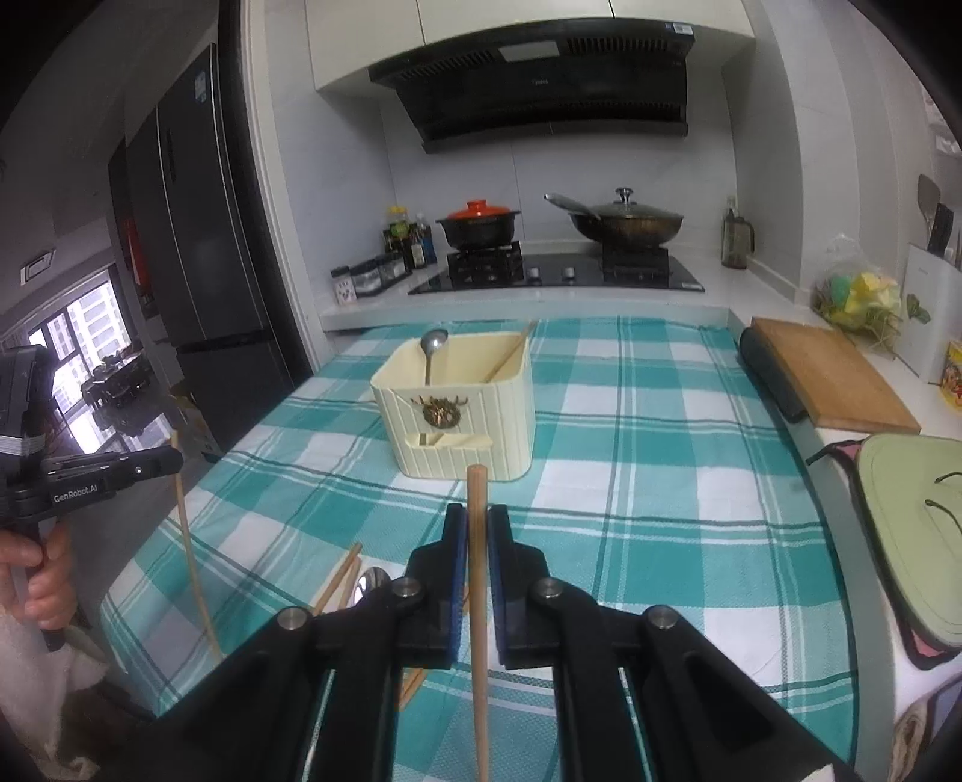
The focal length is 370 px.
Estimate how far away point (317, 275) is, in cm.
90.9
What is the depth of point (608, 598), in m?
0.26
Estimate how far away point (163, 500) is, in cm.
161.2
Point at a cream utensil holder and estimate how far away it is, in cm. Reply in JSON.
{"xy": [479, 421], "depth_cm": 35.8}
